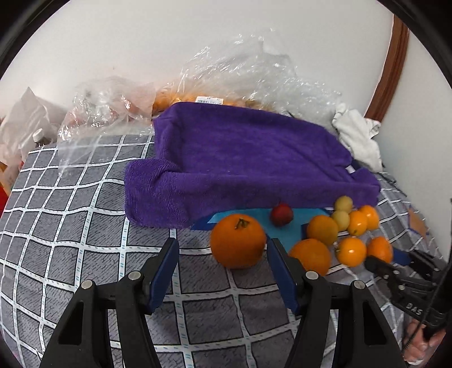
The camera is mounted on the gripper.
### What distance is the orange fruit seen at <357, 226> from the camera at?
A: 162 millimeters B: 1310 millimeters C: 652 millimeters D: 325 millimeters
A

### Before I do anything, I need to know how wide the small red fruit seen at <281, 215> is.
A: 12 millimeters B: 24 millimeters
B

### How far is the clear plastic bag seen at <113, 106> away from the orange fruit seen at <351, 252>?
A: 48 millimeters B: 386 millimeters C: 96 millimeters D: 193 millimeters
B

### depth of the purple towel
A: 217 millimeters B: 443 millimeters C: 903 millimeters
A

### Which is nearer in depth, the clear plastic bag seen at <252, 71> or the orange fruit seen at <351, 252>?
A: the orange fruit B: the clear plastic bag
A

